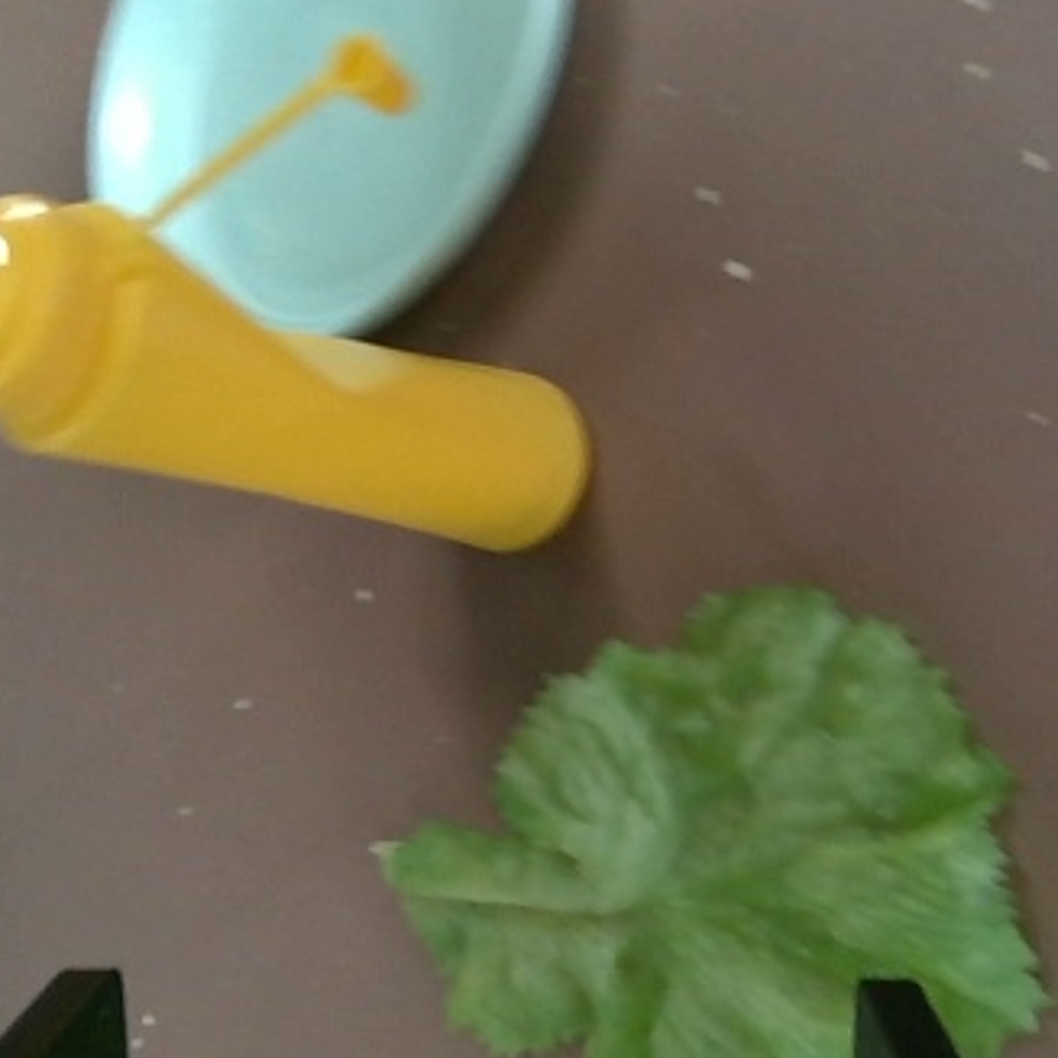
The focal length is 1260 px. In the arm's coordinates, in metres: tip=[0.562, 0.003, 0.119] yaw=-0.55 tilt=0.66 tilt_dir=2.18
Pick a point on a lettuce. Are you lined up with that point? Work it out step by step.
Lettuce: pixel (745, 810)
Going straight down, the gripper lands at: (848, 897)
Offset right in the image ~ -0.023 m
Offset up in the image ~ 0.017 m
Image right, in the arm's axes = (cos(yaw), sin(yaw)) = (cos(-0.55), sin(-0.55)) = (0.853, -0.523)
Image up, in the arm's axes = (-sin(yaw), cos(yaw)) = (0.523, 0.853)
Move = offset right * image right + offset up * image up = -0.023 * (0.853, -0.523) + 0.017 * (0.523, 0.853) = (-0.011, 0.027) m
Target = tip + move = (0.562, 0.003) + (-0.011, 0.027) = (0.551, 0.030) m
Length of the move = sqrt((-0.011)**2 + 0.027**2) = 0.029 m
Lined up (within 0.02 m)? 0.029 >= 0.02, so no
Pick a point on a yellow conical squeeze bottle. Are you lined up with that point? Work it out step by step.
Yellow conical squeeze bottle: pixel (63, 325)
Going straight down, the gripper lands at: (848, 897)
Offset right in the image ~ -0.074 m
Offset up in the image ~ 0.101 m
Image right, in the arm's axes = (cos(yaw), sin(yaw)) = (cos(-0.55), sin(-0.55)) = (0.853, -0.523)
Image up, in the arm's axes = (-sin(yaw), cos(yaw)) = (0.523, 0.853)
Move = offset right * image right + offset up * image up = -0.074 * (0.853, -0.523) + 0.101 * (0.523, 0.853) = (-0.010, 0.125) m
Target = tip + move = (0.562, 0.003) + (-0.010, 0.125) = (0.552, 0.128) m
Length of the move = sqrt((-0.010)**2 + 0.125**2) = 0.125 m
Lined up (within 0.02 m)? 0.125 >= 0.02, so no
